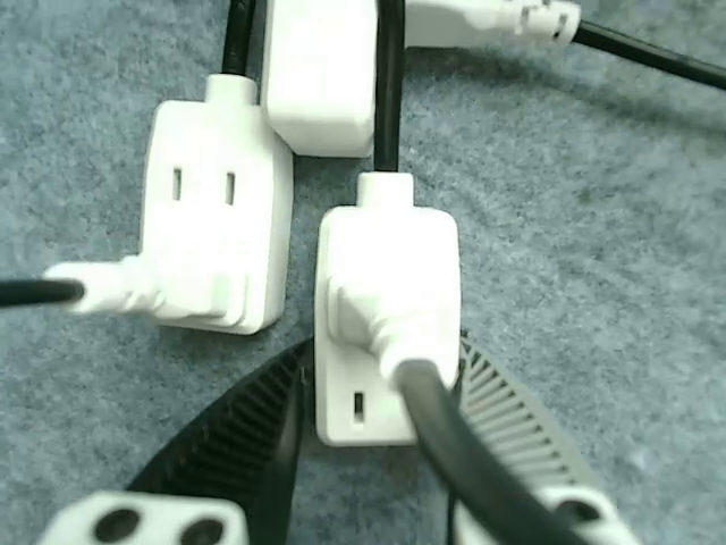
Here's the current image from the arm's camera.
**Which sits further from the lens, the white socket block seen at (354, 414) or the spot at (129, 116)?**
spot at (129, 116)

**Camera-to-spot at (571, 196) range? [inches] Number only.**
4.5

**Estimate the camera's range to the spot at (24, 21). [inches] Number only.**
5.3

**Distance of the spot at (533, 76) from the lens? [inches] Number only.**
4.5

